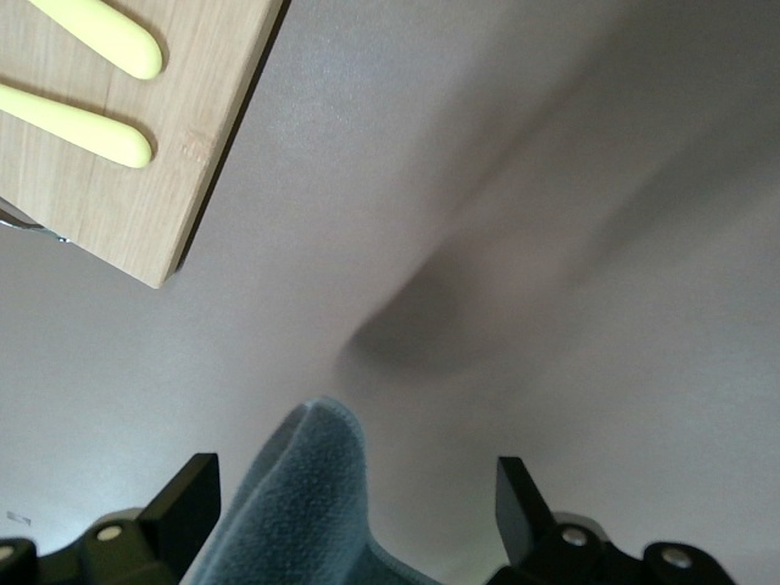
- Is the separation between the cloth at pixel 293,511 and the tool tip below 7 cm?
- Yes
